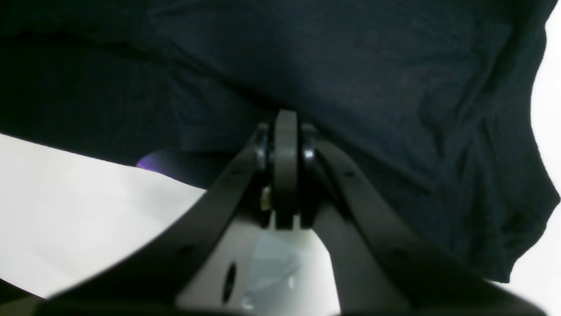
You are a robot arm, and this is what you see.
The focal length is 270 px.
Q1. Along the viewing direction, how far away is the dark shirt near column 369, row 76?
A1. about 15.9 centimetres

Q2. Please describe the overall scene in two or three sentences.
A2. A dark cloth item, possibly a shirt, lies spread out with some folds across a white surface. A black gripper, out of focus, extends upward from the bottom of the view over the cloth. A darker area is visible beyond the edge of the white surface at the lower left.

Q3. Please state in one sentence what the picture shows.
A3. The picture shows a dark piece of fabric, which appears to be a garment, spread on a white surface beneath a blurred black gripper.

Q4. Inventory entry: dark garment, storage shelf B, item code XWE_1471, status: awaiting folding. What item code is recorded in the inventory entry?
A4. XWE_1471

